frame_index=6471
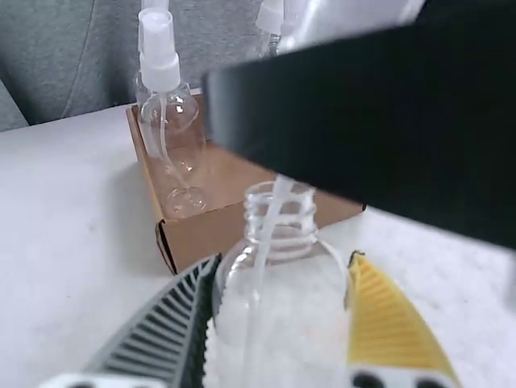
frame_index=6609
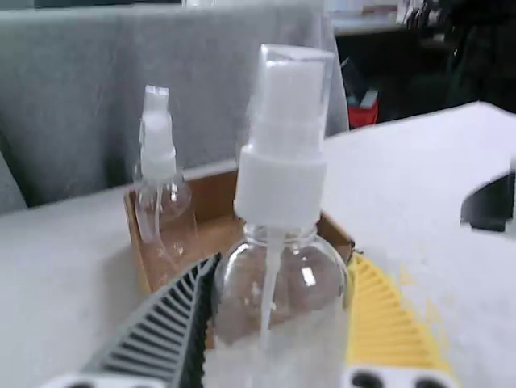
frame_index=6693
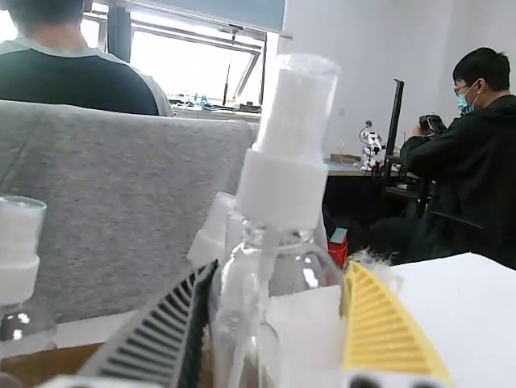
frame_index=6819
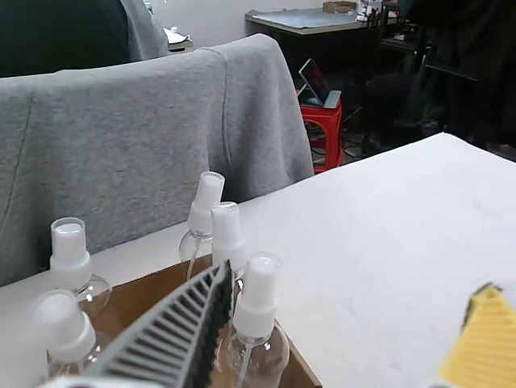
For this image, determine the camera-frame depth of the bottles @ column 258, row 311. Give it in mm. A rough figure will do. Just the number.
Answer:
189
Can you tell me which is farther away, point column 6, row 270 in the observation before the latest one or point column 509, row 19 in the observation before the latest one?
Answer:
point column 509, row 19 in the observation before the latest one
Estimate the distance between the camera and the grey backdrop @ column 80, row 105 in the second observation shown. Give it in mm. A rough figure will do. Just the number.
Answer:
418
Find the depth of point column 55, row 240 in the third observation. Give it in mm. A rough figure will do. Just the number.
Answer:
304
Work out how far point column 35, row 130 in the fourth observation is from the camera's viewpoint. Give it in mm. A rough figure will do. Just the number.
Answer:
323
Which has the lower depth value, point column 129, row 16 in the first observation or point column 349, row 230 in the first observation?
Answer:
point column 349, row 230 in the first observation
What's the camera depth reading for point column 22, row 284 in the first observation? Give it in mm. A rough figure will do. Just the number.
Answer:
262
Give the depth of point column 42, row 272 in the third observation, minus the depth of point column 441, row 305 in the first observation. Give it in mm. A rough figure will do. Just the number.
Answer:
78
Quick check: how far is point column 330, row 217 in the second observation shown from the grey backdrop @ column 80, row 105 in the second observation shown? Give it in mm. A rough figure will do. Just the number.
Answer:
311
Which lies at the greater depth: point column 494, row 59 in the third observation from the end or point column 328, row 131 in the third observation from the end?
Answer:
point column 494, row 59 in the third observation from the end
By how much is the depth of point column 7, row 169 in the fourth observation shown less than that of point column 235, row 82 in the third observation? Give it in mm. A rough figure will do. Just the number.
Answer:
2287
